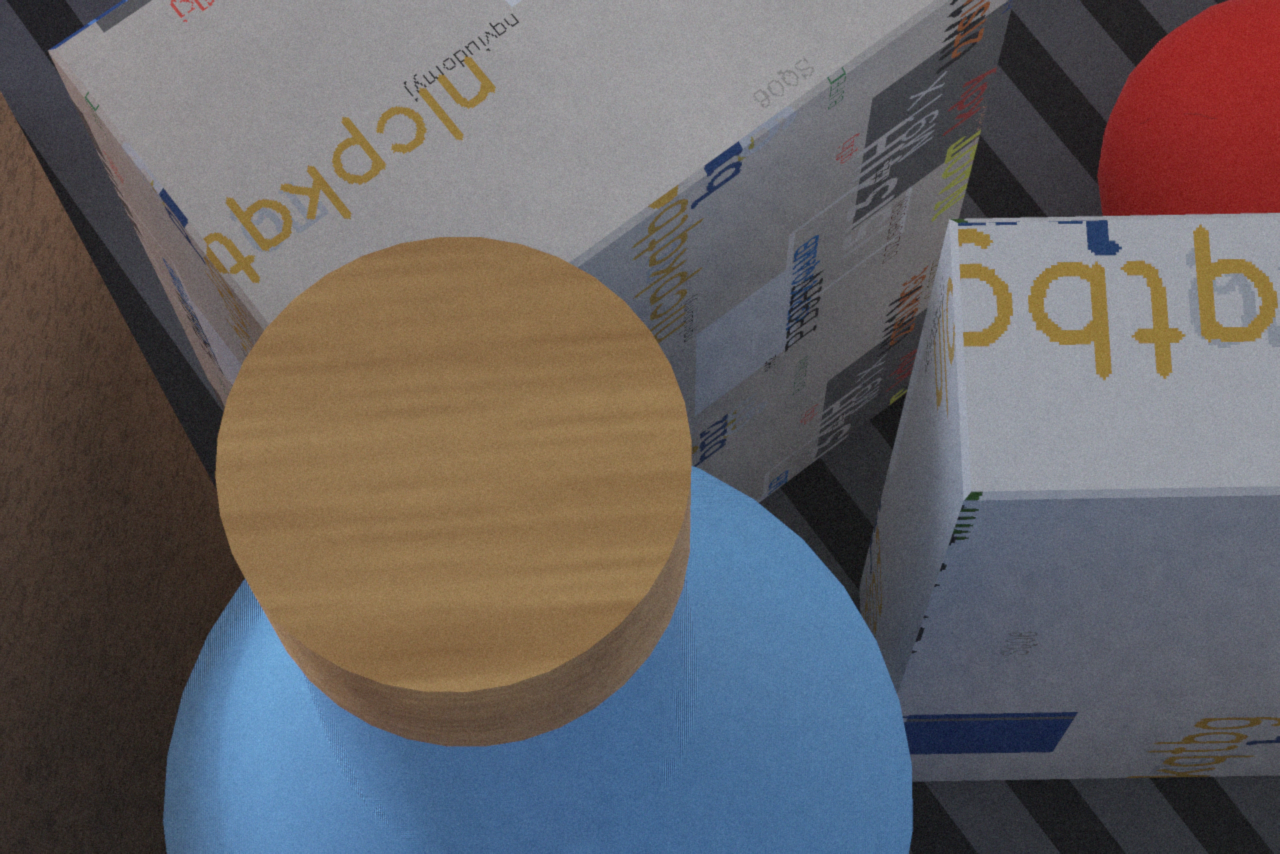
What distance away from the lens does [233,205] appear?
330 millimetres

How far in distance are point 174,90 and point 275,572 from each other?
0.549ft

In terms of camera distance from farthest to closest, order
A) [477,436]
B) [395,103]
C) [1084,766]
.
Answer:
[1084,766]
[395,103]
[477,436]

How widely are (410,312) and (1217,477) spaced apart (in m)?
0.155

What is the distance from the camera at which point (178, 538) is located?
418 mm

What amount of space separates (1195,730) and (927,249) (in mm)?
86

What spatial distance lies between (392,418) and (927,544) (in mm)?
188

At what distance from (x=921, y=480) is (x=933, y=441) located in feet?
0.058

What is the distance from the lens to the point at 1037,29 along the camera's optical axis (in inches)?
20.40

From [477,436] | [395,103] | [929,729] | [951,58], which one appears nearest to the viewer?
[477,436]

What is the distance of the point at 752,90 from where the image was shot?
13.12 inches

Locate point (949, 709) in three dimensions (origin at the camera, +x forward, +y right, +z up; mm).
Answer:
(421, 46, -42)

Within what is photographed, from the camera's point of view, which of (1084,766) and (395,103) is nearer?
(395,103)

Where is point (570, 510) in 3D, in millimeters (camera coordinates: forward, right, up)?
(178, -4, -5)

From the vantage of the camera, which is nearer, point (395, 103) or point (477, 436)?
point (477, 436)

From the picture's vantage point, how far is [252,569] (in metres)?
0.177

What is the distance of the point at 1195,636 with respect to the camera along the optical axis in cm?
37.9

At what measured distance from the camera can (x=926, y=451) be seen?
14.13 inches

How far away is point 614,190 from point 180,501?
112 mm

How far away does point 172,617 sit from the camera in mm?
426

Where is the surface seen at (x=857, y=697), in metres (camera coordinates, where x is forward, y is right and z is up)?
(0.279, 0.021, -0.026)

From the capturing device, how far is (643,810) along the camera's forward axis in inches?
9.25

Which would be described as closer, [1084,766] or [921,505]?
[921,505]
